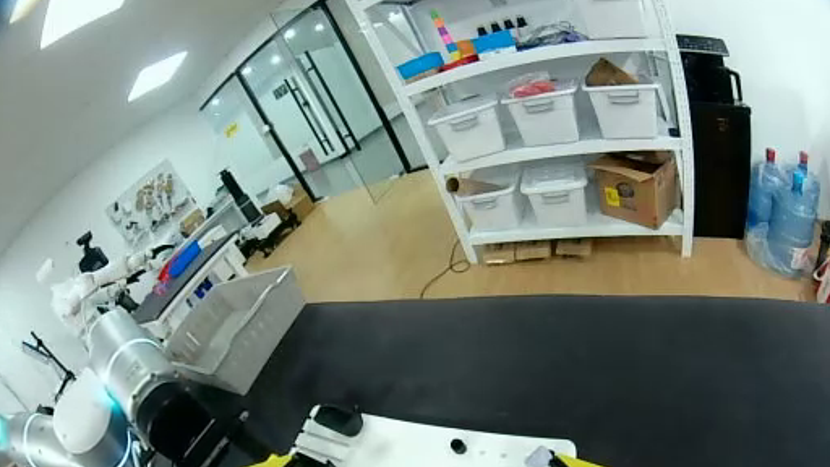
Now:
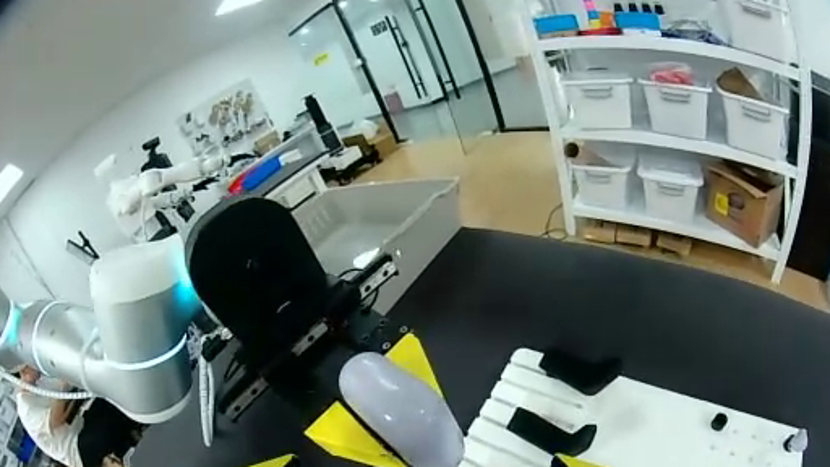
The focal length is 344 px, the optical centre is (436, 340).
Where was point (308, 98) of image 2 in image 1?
[223, 172]
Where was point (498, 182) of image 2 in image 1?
[405, 226]
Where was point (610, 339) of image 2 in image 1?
[383, 386]
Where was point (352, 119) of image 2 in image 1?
[268, 185]
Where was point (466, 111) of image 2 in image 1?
[370, 160]
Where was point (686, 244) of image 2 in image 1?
[586, 244]
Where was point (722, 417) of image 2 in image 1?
[456, 441]
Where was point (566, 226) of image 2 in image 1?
[467, 256]
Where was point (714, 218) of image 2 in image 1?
[608, 212]
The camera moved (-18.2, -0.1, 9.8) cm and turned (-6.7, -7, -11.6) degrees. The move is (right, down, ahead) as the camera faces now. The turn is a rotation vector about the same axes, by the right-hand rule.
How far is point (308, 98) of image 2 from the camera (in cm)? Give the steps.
In image 1: (223, 172)
Lens distortion: too large to triangulate
Depth ≈ 293.8 cm
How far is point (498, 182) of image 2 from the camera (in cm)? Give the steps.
In image 1: (405, 226)
Lens distortion: too large to triangulate
Depth ≈ 227.1 cm
